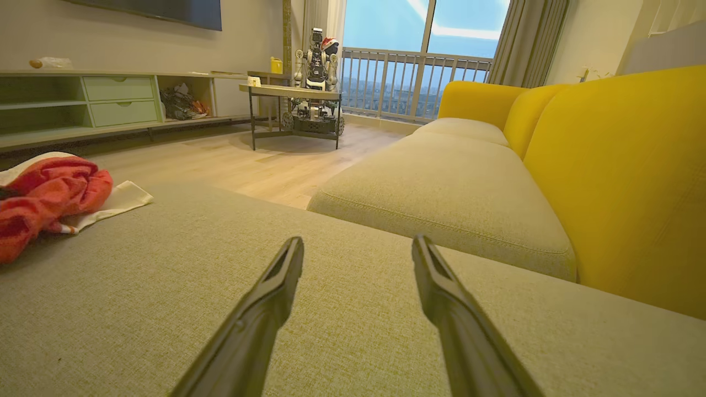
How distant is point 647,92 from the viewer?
18.50 inches

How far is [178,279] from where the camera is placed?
0.818ft

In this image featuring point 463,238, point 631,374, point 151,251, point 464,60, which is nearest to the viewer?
point 631,374

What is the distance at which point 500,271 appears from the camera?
329 mm

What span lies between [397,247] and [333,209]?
26.3cm

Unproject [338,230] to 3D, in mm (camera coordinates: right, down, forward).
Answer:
(-20, 13, 378)

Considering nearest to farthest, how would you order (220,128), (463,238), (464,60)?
1. (463,238)
2. (220,128)
3. (464,60)

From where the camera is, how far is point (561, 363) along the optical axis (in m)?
0.205

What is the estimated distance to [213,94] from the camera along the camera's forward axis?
2310 millimetres

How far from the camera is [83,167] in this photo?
34.3 cm

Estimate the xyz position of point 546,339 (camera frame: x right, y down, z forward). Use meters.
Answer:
(0.164, 0.101, 0.227)

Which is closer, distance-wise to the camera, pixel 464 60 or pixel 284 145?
pixel 284 145

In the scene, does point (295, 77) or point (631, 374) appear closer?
point (631, 374)

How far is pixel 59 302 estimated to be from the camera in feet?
0.704

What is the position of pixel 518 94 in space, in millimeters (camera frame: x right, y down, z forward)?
(1397, -1076, 2271)

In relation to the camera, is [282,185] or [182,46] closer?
[282,185]

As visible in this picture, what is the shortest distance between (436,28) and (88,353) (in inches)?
165.75

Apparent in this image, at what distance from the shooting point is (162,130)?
2379 mm

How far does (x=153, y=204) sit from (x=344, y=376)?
38.5cm

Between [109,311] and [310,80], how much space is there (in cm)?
302.1

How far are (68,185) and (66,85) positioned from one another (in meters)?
2.041

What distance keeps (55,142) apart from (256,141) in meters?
1.319

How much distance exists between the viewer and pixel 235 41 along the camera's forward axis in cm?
276.7
